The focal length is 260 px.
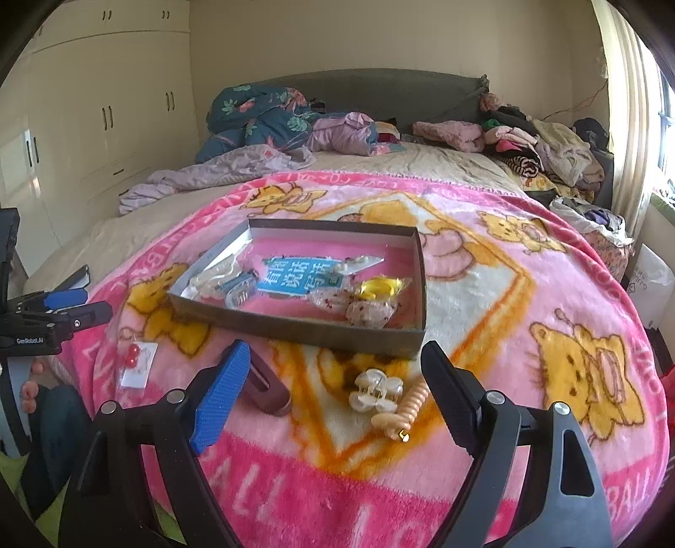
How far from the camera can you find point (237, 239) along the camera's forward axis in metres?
0.426

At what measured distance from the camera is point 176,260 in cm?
42.6

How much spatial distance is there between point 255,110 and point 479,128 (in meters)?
1.428

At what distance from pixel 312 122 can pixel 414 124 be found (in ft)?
2.786

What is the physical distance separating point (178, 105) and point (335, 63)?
167.9 cm

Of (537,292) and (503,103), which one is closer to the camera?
(537,292)

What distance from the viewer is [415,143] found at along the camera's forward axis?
152.8 centimetres

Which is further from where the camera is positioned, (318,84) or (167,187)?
(318,84)

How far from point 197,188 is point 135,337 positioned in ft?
2.773

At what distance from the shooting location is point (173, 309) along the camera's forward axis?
12.20 inches

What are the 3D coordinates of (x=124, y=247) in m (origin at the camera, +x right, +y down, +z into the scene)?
(-0.581, -0.082, 0.539)

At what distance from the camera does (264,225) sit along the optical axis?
451 mm

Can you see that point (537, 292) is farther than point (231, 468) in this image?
Yes

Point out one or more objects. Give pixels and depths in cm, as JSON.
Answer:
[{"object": "box", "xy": [295, 329], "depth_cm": 24.6}, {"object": "orange spiral clip", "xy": [407, 409], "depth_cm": 18.9}, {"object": "flowered quilt", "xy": [257, 114], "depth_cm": 118.4}, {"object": "brown hair clip", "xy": [266, 390], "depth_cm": 20.8}]

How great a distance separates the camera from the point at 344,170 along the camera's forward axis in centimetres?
91.5

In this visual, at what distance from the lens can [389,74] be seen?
1.548 meters

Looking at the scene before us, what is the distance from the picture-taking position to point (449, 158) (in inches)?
44.15

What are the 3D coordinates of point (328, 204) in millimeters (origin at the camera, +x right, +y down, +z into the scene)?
(-14, -168, 581)
